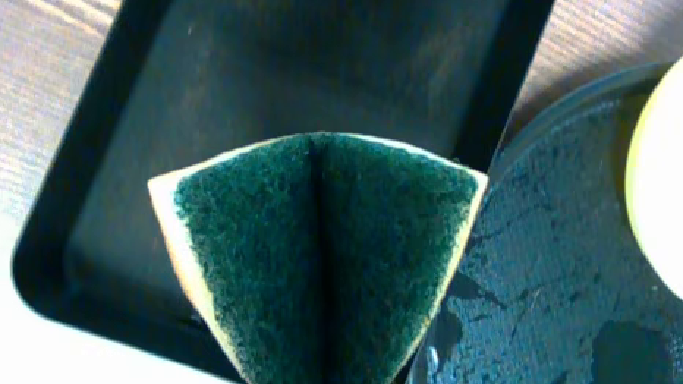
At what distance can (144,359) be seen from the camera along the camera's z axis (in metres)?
0.243

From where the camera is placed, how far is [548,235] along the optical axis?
0.287 metres

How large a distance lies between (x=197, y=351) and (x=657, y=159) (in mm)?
282

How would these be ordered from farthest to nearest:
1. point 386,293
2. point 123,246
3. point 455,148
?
1. point 455,148
2. point 123,246
3. point 386,293

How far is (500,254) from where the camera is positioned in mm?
281

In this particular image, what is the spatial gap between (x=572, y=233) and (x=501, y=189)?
0.054m

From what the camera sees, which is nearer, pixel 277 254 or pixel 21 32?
pixel 277 254

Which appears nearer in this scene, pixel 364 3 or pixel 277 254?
pixel 277 254

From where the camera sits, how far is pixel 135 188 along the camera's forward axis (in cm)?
24.2

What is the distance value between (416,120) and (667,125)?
14.9 cm

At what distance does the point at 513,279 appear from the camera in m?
0.283

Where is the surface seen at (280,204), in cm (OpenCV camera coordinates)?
(-1.0, 0.2, 7.4)

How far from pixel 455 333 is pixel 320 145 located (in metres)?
0.225

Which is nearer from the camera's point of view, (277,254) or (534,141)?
(277,254)

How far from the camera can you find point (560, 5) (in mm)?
295

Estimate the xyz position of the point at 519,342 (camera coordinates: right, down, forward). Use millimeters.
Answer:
(105, 89, 284)

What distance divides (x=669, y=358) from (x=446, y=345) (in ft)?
0.494

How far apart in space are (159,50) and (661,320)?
0.338m

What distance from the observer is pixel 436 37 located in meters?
0.275

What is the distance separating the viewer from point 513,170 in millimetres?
281

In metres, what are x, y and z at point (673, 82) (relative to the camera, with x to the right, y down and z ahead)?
(0.186, -0.061, 0.274)

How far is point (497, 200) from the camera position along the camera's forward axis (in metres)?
0.280

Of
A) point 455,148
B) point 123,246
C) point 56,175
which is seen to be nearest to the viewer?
point 56,175
